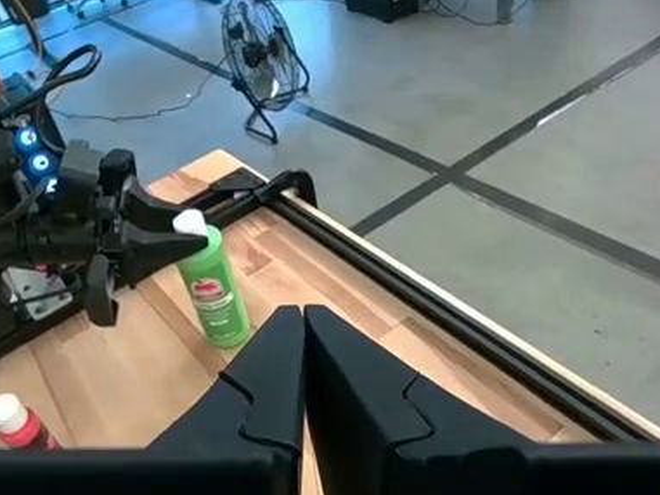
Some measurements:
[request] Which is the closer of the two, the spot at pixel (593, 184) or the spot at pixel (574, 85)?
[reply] spot at pixel (593, 184)
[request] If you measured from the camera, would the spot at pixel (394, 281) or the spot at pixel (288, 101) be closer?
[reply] spot at pixel (394, 281)
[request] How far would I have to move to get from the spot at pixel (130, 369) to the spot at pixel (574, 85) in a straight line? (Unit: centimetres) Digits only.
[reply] 258
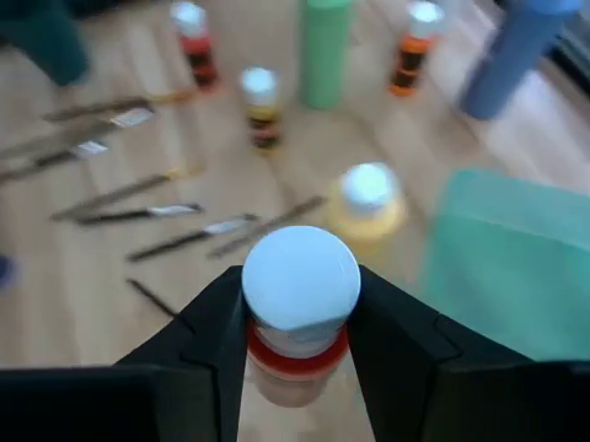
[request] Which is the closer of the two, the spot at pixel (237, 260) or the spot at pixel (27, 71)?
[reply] spot at pixel (237, 260)
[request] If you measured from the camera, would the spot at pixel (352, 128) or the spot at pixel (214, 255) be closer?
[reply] spot at pixel (214, 255)
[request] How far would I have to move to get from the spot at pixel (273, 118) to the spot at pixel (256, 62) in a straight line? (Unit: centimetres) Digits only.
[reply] 15
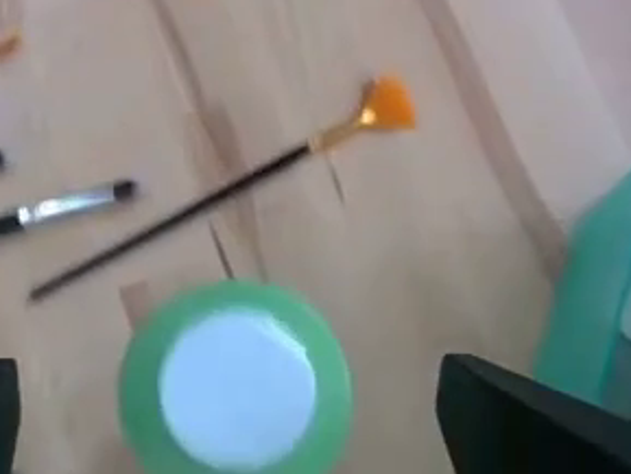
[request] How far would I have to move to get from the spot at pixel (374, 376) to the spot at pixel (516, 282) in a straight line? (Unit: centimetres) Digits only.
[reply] 7
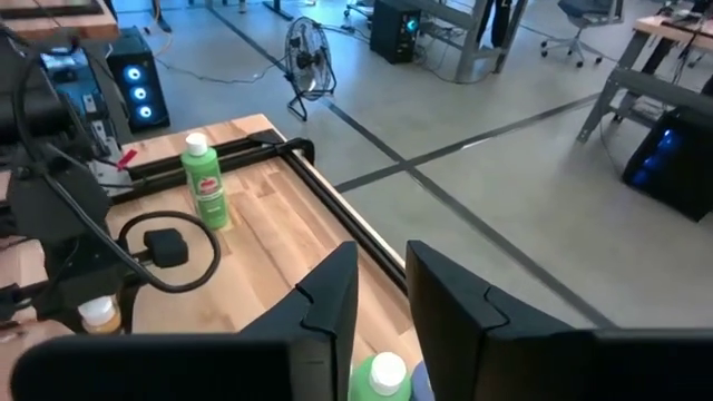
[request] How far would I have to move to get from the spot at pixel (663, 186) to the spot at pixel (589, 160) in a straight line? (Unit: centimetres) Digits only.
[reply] 47
